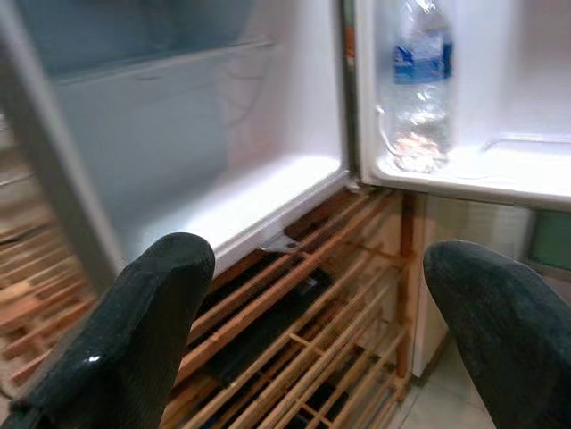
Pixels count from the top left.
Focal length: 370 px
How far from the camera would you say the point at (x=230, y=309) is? 0.380 m
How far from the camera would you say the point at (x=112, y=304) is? 0.064 m
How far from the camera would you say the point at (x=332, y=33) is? 0.431 m
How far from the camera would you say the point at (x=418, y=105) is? 0.372 m
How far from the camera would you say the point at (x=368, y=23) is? 0.354 m
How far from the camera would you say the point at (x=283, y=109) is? 0.557 m
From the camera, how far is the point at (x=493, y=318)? 0.074 m
